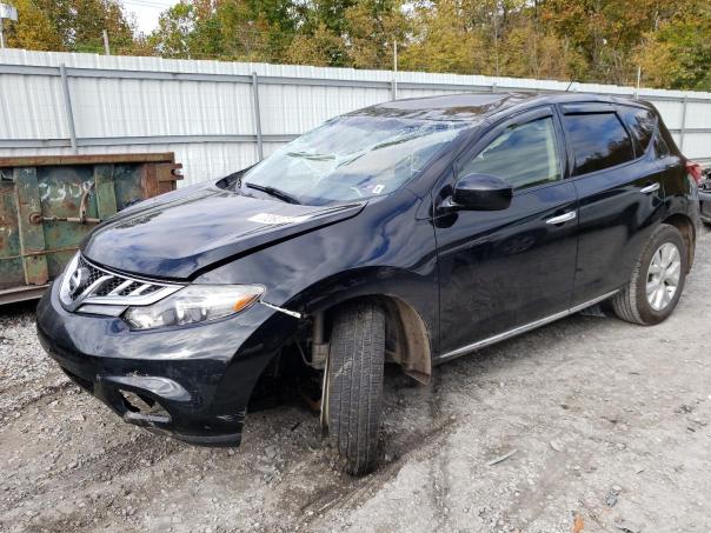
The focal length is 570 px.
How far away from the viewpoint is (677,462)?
2.63 metres

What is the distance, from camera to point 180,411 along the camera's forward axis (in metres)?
2.17

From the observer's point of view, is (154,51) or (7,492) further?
(154,51)

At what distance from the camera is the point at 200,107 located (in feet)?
32.1

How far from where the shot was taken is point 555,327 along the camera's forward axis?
4.33 meters

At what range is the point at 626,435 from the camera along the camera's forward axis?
9.35 feet

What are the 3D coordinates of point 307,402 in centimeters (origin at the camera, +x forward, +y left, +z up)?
(291, 24, -70)

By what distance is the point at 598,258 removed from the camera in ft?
11.9

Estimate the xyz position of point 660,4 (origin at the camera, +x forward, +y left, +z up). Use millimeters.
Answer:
(26330, -14177, 12183)

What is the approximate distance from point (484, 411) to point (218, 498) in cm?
147

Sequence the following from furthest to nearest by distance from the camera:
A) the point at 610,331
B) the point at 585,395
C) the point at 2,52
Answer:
the point at 2,52
the point at 610,331
the point at 585,395

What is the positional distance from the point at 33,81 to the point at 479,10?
67.3ft

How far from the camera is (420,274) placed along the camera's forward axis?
2647mm

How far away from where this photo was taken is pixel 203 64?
966 cm

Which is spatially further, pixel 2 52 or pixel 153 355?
pixel 2 52

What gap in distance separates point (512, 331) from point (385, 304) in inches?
36.6

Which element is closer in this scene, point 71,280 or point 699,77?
point 71,280

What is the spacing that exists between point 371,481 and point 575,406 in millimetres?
1323

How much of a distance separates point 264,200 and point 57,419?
5.38 ft

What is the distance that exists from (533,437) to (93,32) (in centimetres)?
3937

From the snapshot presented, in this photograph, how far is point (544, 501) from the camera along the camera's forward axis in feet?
7.81

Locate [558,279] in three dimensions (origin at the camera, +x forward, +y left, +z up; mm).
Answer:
(3370, -1202, -76)

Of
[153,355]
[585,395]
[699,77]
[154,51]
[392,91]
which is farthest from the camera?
[154,51]
